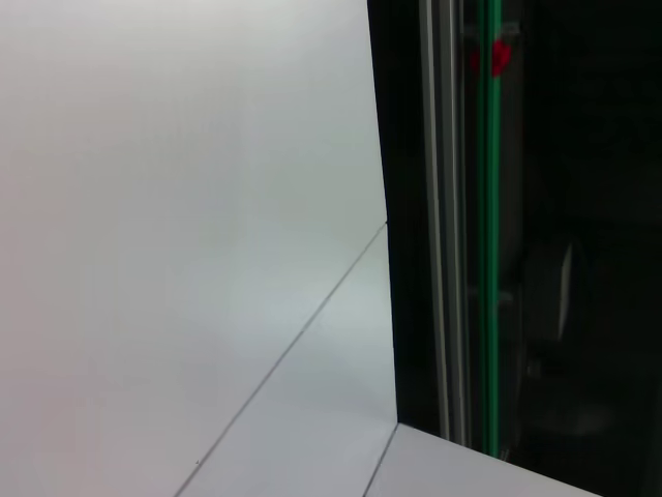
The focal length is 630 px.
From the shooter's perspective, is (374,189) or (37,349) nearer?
(37,349)

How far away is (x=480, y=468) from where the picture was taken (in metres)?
1.033

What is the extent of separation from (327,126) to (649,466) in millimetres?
3091

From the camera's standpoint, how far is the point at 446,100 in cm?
191.1

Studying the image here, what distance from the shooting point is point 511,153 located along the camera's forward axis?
234.4 cm

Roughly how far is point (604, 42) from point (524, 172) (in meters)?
0.545

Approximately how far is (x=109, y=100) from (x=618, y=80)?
89.51 inches

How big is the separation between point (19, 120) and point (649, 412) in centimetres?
316.9

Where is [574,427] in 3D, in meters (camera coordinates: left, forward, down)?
(-1.234, 3.136, 0.866)

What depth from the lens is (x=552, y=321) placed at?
2806 millimetres

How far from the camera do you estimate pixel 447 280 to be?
2414 millimetres

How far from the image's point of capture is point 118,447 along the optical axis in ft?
1.418

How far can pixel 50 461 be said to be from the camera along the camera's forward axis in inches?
14.82

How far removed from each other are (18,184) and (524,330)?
282.5 centimetres

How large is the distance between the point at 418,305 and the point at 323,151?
6.579ft

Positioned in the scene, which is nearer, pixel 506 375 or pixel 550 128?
pixel 550 128

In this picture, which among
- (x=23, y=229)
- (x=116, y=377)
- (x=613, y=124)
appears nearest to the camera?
(x=23, y=229)

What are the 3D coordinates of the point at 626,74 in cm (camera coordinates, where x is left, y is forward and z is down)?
(-106.8, 225.1, -62.8)

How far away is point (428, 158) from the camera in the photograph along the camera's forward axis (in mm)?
2047

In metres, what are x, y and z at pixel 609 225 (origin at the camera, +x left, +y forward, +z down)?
(-1.136, 2.530, -0.105)

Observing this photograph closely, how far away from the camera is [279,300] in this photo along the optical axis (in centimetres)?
63.1

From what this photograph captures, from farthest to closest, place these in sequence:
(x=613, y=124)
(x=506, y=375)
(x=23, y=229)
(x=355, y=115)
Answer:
(x=506, y=375)
(x=613, y=124)
(x=355, y=115)
(x=23, y=229)

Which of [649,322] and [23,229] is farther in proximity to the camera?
[649,322]
